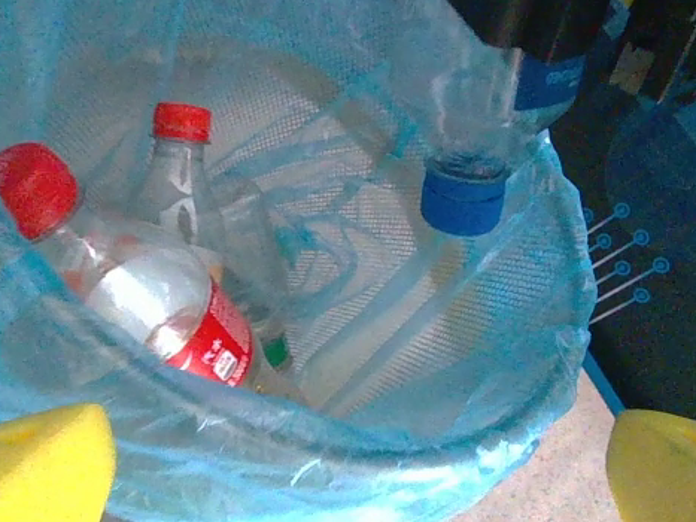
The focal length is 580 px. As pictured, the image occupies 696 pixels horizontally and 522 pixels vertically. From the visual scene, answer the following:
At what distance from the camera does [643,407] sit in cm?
68.8

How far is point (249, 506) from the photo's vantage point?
0.149 metres

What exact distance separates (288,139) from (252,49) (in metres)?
0.066

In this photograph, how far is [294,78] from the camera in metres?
0.346

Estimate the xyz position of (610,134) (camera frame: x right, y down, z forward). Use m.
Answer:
(0.299, -0.143, 0.649)

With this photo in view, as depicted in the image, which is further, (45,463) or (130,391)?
(130,391)

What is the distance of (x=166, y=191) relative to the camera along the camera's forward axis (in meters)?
0.314

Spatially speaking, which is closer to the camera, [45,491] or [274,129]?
[45,491]

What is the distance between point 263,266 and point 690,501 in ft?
1.224

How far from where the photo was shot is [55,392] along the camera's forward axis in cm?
13.2

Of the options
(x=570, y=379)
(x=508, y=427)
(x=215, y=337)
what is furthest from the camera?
(x=215, y=337)

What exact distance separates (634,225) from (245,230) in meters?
0.463

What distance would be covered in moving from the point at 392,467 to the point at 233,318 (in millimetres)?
123

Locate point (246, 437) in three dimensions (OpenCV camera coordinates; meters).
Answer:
(-0.024, 0.041, 0.139)

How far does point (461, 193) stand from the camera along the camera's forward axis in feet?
0.640

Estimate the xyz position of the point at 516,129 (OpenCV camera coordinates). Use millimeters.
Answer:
(49, -39, 168)

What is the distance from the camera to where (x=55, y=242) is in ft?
0.604

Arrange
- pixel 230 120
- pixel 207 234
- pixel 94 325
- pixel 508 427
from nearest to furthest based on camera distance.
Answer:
pixel 94 325, pixel 508 427, pixel 207 234, pixel 230 120

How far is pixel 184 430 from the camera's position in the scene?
0.135 metres

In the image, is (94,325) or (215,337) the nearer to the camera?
(94,325)

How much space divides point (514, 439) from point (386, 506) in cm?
4.6

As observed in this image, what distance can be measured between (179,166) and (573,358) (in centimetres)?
21.5

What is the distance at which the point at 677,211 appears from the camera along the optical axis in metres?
0.615
